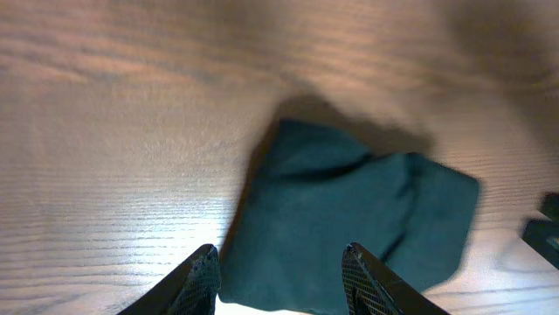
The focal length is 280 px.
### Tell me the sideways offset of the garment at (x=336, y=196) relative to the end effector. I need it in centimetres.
From here, 4.4 cm right.

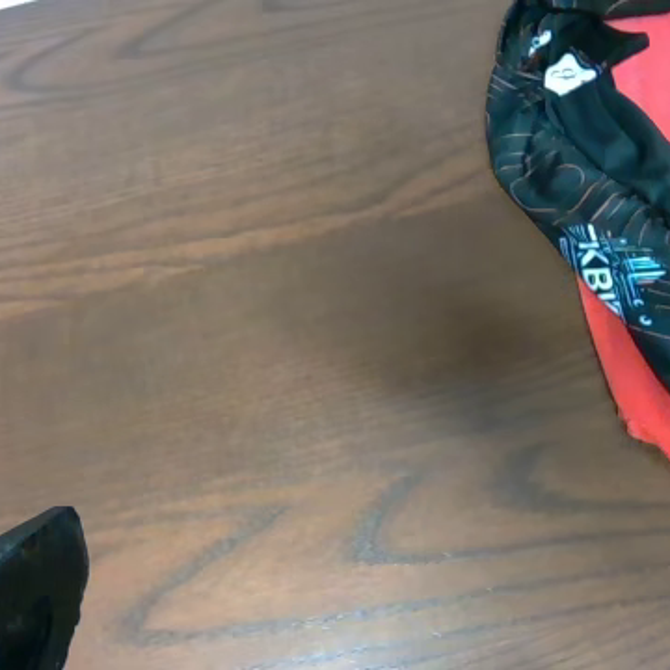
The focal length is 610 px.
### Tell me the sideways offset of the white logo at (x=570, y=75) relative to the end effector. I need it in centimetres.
From here, 13.2 cm right.

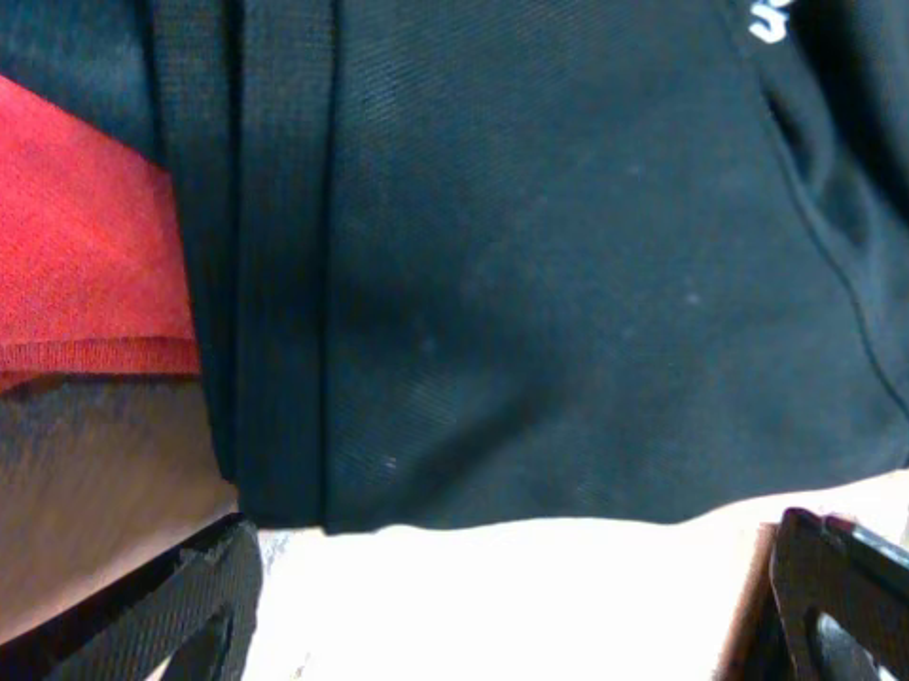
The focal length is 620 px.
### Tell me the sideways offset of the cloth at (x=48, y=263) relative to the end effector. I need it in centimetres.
From here, 6.6 cm left.

